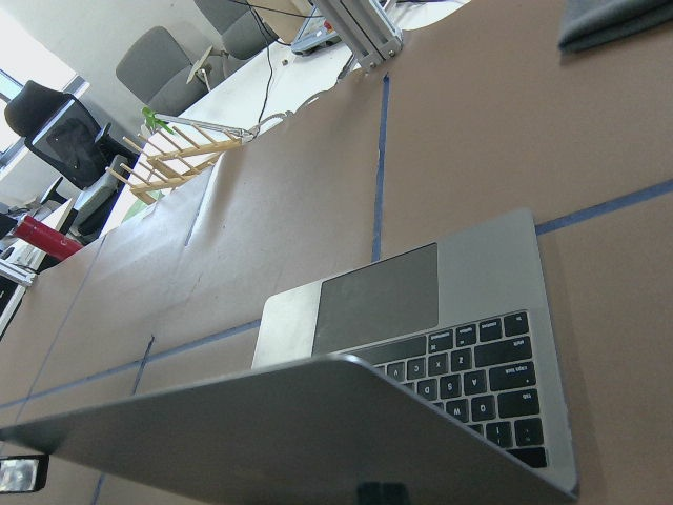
<question>Give the depth of the surface at (487,278) relative to the camera.</question>
<answer>14.9 in.</answer>
<question>how about the surface at (425,74), is it farther than 10 in from the camera
Write 1 for yes and 0 for no.</question>
<answer>1</answer>
<question>Depth check: is the surface at (339,86) in front of the surface at (63,119) from the camera's point of view? Write 1 for yes and 0 for no.</question>
<answer>1</answer>
<question>Is the surface at (182,76) less than 240 in out from the lens? Write 1 for yes and 0 for no.</question>
<answer>1</answer>
<question>Out of the surface at (390,113) and the surface at (417,265), which one is the farther away?</question>
<answer>The surface at (390,113).</answer>
<question>Give an estimate of the distance between the surface at (425,74) and the surface at (182,76).</question>
<answer>91.0 in.</answer>
